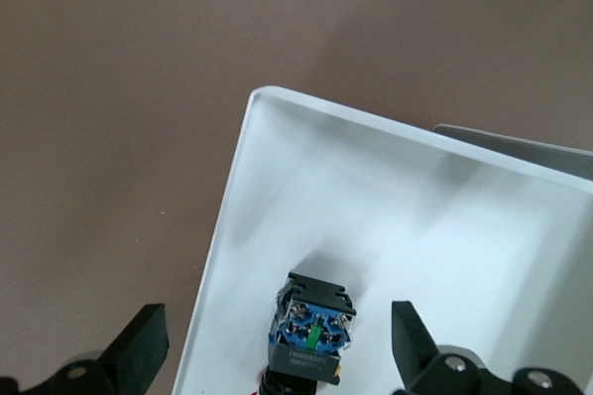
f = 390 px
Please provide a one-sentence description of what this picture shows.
A black and blue electrical component with a green part rests in a white tray on a brown surface, with two black gripper fingers visible at the lower edge.
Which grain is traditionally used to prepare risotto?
Short-grain rice, such as Arborio
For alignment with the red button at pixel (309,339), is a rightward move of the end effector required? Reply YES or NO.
YES.
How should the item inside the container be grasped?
It should be gripped gently by its solid outer casing, avoiding the exposed terminals.
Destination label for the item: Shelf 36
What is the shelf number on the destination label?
The shelf number is 36.
